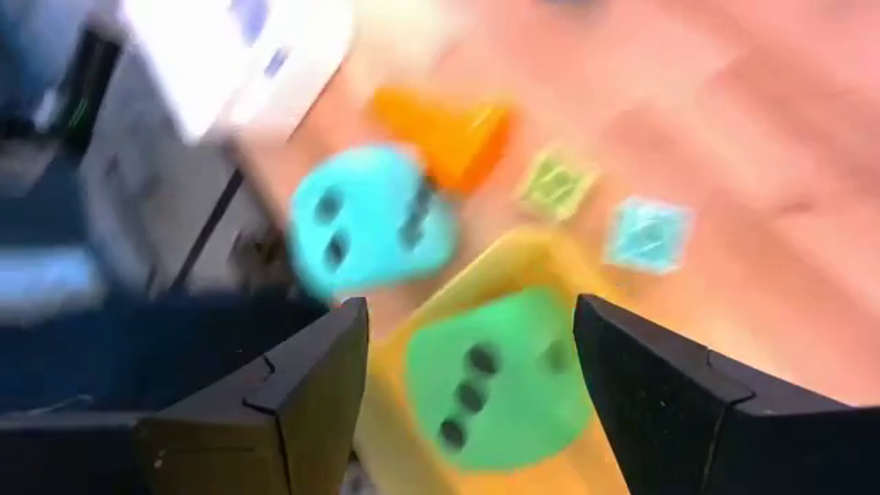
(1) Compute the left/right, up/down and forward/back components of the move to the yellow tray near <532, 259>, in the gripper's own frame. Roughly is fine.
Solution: 38mm to the right; 31mm down; 117mm forward
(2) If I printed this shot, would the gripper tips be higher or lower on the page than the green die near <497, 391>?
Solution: higher
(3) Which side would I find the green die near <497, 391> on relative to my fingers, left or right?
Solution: right
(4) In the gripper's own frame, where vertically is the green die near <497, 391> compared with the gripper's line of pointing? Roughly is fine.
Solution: 85mm down
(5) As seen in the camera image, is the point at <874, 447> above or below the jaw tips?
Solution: below
